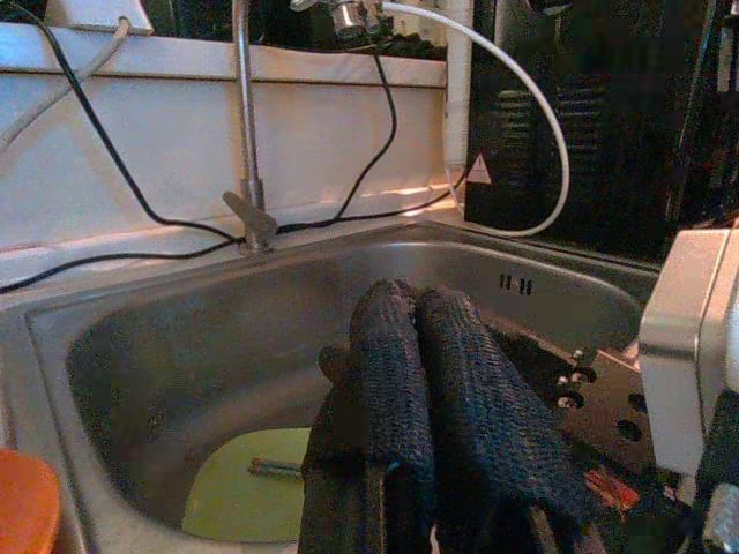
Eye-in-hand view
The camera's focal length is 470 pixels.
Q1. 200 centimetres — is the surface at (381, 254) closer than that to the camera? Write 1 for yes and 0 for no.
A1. 1

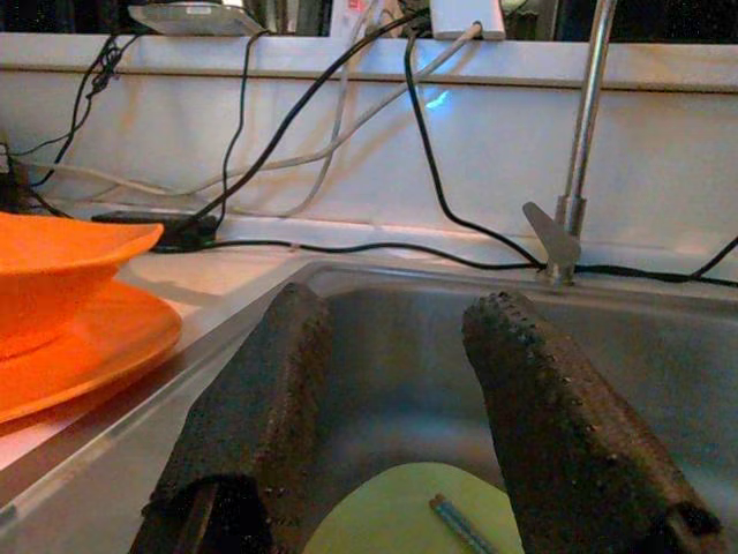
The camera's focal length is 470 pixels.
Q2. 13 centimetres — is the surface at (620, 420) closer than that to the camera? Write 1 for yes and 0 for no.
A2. 1

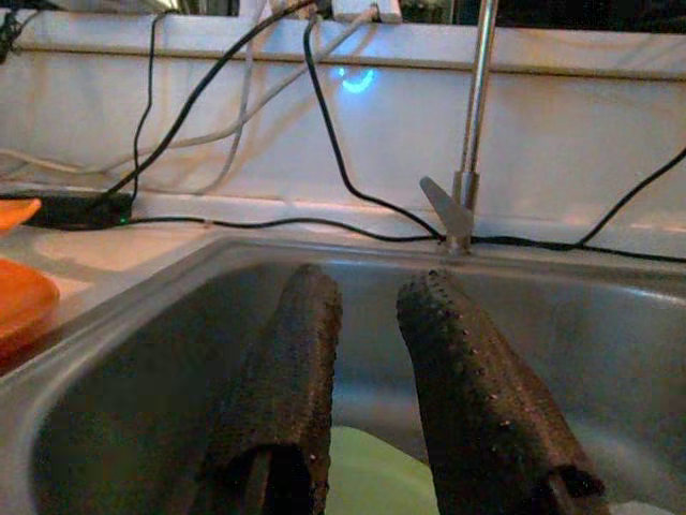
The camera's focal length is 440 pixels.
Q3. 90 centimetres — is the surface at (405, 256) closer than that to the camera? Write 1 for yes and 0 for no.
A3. 1

